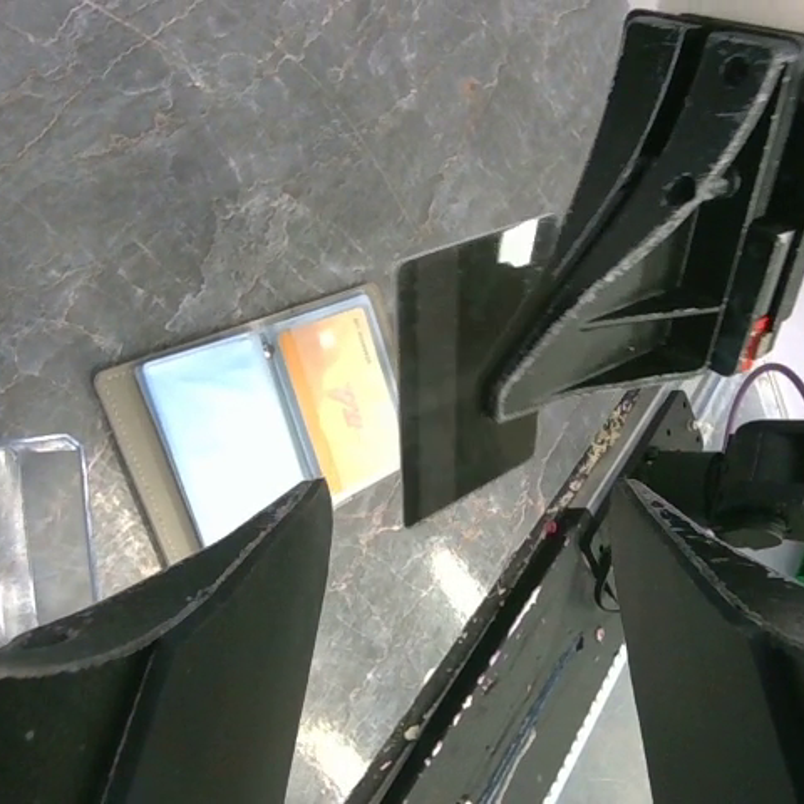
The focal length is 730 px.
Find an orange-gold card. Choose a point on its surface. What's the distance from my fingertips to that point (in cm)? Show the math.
Where the fingertips would meet: at (469, 495), depth ≈ 14.9 cm
Orange-gold card: at (327, 347), depth ≈ 37.8 cm
Forward = object depth - fingertip depth = 37.8 - 14.9 = 22.9 cm
Right of the fingertips ≈ -7.7 cm
Down from the fingertips ≈ -4.8 cm
Total distance = √(forward² + right² + down²) = √(22.9² + (-7.7)² + (-4.8)²) = 24.6 cm
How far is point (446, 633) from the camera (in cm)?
43.7
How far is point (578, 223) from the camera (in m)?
0.21
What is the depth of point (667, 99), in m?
0.21
